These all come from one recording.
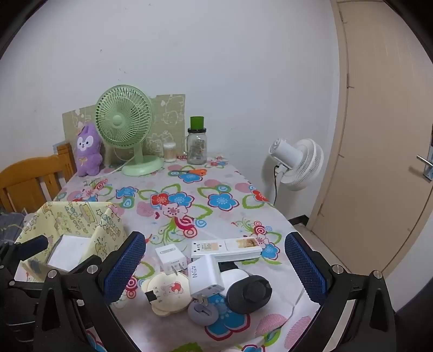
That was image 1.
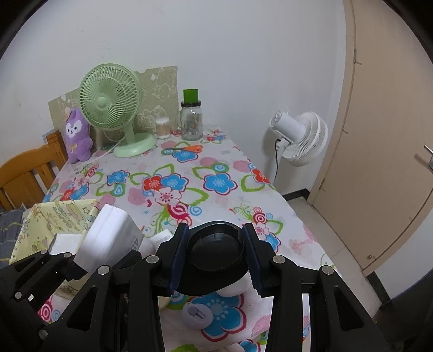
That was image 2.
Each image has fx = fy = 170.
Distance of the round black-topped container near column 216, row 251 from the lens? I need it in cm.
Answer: Approx. 11.4 cm
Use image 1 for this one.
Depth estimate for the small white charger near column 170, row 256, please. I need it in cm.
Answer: Approx. 24.1 cm
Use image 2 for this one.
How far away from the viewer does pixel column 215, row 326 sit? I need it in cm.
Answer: Approx. 16.7 cm
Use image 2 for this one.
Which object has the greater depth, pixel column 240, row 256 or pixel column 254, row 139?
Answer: Pixel column 254, row 139
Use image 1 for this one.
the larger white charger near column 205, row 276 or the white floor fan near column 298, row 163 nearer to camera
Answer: The larger white charger
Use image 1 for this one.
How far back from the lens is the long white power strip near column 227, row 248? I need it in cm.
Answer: Approx. 27.0 cm
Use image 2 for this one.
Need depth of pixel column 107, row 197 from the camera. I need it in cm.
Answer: Approx. 35.7 cm
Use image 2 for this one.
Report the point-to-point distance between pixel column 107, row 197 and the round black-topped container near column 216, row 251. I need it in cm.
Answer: Approx. 36.4 cm
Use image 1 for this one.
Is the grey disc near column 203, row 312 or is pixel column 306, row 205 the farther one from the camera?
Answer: Pixel column 306, row 205
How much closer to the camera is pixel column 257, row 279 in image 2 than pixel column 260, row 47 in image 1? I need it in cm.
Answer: 52.8 cm
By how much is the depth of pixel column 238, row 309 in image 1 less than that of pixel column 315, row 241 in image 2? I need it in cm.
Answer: 8.9 cm
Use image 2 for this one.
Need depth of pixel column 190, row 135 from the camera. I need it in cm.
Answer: Approx. 57.5 cm
